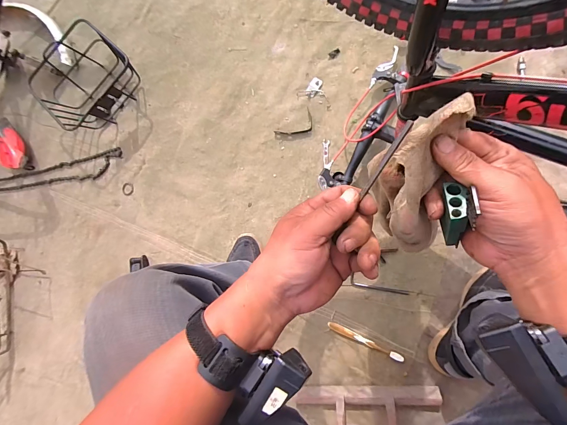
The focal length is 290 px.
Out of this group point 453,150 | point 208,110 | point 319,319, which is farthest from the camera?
point 208,110

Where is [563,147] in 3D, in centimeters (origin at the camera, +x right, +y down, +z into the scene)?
(42.3, -9.8, 42.6)

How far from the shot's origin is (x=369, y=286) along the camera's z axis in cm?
72.4

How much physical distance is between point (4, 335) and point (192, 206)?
69.5 cm

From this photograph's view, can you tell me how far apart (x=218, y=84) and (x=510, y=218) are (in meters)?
0.807

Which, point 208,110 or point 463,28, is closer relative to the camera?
point 463,28

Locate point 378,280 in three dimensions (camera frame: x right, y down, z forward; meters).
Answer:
(0.233, 0.166, 0.715)

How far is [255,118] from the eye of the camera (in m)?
0.808

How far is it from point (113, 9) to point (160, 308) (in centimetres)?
99.9

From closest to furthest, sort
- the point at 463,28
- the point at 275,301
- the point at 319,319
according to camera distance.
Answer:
the point at 275,301 → the point at 463,28 → the point at 319,319

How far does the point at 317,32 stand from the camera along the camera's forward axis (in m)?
0.800

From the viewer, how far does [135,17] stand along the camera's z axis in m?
0.892

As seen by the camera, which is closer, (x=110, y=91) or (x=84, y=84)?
(x=110, y=91)

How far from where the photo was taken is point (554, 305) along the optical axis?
0.208 meters

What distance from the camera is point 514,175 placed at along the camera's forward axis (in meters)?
0.209

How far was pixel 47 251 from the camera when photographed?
92.0 cm

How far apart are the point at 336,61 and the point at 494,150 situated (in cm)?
65.3

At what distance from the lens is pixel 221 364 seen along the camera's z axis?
0.811ft

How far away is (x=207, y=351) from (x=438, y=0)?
37.0 cm

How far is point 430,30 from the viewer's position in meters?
0.301

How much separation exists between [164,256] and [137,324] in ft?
1.803

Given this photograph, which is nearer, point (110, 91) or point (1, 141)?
point (110, 91)

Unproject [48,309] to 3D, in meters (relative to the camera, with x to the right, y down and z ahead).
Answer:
(-0.705, 0.291, 0.923)
